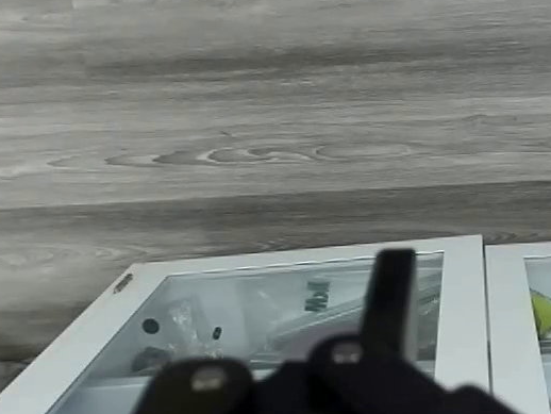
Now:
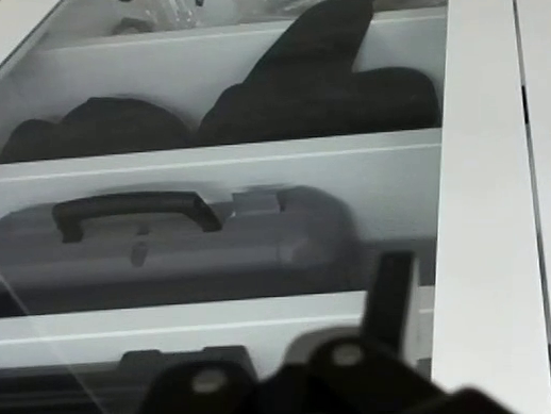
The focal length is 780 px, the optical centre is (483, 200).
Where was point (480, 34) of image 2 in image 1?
hidden
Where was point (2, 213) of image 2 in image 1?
out of view
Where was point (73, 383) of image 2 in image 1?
out of view
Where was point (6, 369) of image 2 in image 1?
out of view
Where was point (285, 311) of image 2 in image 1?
out of view
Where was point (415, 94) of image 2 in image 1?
out of view
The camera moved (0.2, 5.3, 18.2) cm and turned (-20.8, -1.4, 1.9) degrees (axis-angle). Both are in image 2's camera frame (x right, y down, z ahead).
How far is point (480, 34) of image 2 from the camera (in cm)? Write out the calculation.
Match in image 1: hidden, so can't triangulate
Depth by eye ~ 74.2 cm
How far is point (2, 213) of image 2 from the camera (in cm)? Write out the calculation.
Match in image 1: out of view, so can't triangulate
Depth by eye ~ 74.1 cm
